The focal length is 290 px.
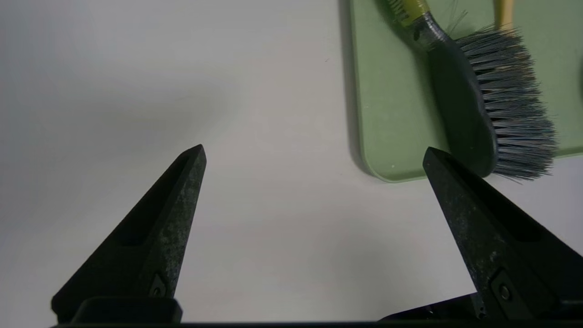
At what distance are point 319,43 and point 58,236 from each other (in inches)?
10.49

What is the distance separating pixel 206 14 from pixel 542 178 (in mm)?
392

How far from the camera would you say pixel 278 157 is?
0.26 meters

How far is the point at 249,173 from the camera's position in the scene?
256mm

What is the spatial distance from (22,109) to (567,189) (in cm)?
54.1

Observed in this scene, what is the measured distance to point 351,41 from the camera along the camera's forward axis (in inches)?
10.50

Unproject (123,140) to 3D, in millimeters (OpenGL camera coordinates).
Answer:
(-133, 20, -232)

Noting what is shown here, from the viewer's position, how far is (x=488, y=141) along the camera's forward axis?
254 mm

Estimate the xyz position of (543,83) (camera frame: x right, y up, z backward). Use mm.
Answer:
(275, 90, -316)

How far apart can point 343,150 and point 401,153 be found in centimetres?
5.9

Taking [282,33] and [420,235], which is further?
[420,235]

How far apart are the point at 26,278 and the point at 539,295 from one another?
310 millimetres

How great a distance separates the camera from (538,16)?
30.7 cm

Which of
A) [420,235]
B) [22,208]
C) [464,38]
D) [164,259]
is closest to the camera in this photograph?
[164,259]

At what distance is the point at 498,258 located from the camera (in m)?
0.08

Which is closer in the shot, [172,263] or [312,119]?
[172,263]

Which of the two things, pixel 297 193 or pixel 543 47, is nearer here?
pixel 297 193

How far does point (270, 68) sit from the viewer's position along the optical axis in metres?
0.25

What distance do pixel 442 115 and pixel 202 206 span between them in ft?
0.80

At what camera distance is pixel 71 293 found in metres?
0.06

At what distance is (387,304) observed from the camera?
0.30 m

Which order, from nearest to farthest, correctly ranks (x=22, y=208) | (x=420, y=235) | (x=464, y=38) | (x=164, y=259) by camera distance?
1. (x=164, y=259)
2. (x=22, y=208)
3. (x=464, y=38)
4. (x=420, y=235)

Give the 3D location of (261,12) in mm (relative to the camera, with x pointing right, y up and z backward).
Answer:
(-25, 130, -247)
